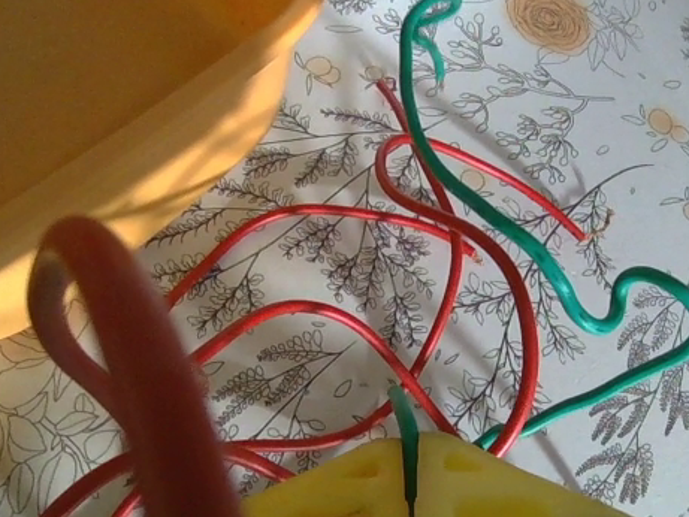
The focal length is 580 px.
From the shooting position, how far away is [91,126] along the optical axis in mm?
185

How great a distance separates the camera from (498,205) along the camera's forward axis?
0.199m

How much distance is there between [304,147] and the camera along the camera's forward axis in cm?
19.7

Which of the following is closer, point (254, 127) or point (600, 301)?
point (254, 127)

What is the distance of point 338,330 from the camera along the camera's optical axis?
0.173 m

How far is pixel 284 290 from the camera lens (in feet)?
0.576

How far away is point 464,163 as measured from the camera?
0.669 ft

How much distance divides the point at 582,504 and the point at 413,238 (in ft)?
0.418

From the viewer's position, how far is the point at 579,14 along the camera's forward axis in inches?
9.69

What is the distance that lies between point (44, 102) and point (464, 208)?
0.136 meters

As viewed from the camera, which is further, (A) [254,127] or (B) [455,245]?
(B) [455,245]

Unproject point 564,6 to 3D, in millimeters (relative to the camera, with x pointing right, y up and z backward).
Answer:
(97, 111, -247)

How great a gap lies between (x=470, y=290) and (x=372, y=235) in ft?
0.118

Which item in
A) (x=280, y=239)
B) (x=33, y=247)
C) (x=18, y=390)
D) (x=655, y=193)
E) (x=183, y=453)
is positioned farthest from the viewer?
(x=655, y=193)

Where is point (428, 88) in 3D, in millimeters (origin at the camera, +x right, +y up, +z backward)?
(32, 63, -216)

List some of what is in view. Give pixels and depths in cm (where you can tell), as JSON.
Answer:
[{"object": "thin red cables", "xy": [127, 344]}, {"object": "orange rectangular tray", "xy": [217, 120], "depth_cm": 13.4}]

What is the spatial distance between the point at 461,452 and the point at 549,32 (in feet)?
0.694

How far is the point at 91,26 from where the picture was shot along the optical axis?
0.651 ft
